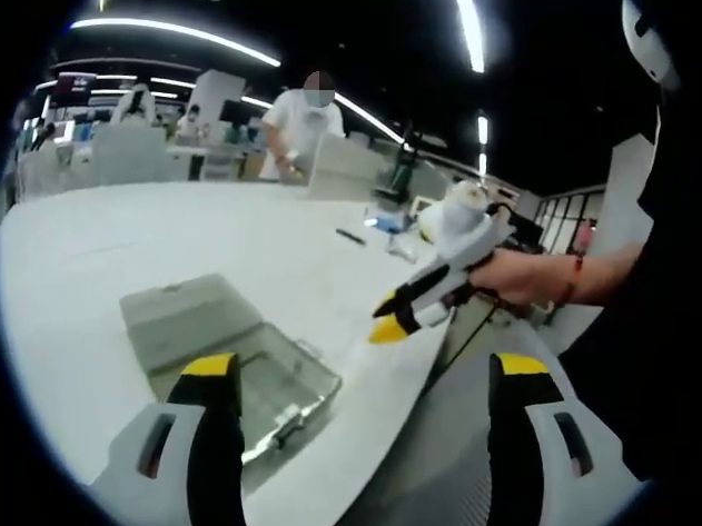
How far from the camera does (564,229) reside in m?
3.26

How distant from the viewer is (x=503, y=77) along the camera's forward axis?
1.79 meters

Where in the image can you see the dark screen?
[76,86]

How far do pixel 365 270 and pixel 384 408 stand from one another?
38.6 centimetres

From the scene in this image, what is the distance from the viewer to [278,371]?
0.831ft

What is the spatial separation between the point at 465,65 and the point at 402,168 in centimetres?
186.8

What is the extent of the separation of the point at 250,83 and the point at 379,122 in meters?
2.91

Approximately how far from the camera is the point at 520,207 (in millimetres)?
4348

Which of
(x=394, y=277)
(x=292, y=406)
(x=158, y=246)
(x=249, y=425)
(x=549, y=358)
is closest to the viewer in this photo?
(x=549, y=358)

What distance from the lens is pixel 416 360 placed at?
343mm

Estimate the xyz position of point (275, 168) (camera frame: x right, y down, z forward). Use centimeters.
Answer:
(-49.8, -61.0, 140.3)

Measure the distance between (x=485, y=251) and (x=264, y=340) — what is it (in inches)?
10.54

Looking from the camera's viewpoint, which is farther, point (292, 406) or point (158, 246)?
point (158, 246)

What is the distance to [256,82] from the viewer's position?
3.53m

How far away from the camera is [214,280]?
0.988 ft

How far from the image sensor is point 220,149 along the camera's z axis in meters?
2.40

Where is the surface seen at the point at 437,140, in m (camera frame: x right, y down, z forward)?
(1.833, -2.609, 4.331)

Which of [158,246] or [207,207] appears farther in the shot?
[207,207]
